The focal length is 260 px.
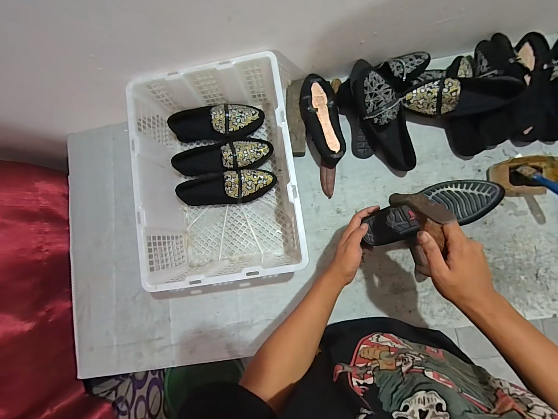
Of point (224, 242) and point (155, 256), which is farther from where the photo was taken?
point (224, 242)

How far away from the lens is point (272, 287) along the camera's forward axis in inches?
26.41

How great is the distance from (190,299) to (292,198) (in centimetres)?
39.7

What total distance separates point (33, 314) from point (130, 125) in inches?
25.81

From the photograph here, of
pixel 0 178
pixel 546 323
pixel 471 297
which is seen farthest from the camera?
pixel 546 323

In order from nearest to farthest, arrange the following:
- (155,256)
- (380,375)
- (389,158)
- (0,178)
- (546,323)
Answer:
(380,375) < (155,256) < (389,158) < (0,178) < (546,323)

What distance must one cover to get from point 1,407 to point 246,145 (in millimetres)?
923

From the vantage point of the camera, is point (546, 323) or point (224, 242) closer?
point (224, 242)

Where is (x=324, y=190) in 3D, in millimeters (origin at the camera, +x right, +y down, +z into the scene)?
(118, -49, 676)

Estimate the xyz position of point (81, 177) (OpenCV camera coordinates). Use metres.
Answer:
(-0.566, -0.093, 0.742)

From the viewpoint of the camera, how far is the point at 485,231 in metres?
0.629

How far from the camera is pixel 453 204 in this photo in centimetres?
47.0

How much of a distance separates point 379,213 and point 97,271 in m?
0.751

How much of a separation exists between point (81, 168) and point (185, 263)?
41.7 centimetres

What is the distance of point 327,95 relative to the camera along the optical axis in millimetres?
649

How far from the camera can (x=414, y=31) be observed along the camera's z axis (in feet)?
1.904

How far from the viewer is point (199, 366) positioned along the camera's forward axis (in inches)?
48.49

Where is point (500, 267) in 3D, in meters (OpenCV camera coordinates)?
(0.531, 0.139, 0.620)

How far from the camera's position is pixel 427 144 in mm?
667

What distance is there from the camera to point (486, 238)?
0.625 meters

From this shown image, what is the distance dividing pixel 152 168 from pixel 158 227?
142mm

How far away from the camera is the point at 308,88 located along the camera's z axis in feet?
2.151

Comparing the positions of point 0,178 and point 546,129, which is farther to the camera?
point 0,178
